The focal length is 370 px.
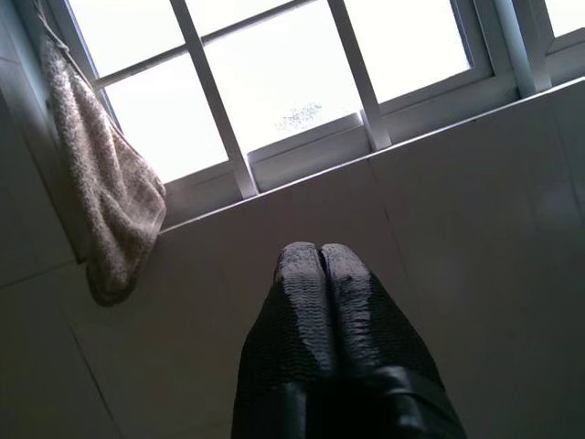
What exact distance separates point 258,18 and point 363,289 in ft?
1.511

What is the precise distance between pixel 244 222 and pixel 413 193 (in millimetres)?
178

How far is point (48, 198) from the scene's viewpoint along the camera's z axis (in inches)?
15.32

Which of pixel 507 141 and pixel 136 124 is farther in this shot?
pixel 136 124

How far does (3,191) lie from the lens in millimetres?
390

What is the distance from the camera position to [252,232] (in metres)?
0.391

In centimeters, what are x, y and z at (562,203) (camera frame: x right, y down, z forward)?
(27.4, -1.7, 37.8)

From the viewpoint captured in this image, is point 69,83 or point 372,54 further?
point 372,54

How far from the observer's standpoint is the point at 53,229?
39.4cm

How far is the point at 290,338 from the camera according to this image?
0.062m

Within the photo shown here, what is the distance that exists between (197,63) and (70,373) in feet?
1.257

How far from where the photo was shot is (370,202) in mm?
384

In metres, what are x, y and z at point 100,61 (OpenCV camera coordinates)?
(-0.246, -0.199, 0.463)

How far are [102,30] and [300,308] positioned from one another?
1.726 ft

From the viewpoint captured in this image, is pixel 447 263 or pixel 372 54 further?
pixel 372 54

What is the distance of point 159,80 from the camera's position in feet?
1.527

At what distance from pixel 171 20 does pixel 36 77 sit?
169mm

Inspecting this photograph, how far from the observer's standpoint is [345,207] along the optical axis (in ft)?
1.264

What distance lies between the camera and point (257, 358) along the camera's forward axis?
0.064 meters

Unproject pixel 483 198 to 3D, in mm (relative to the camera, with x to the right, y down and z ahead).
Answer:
(193, -23, 380)

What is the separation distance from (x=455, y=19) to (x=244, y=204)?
0.347 metres
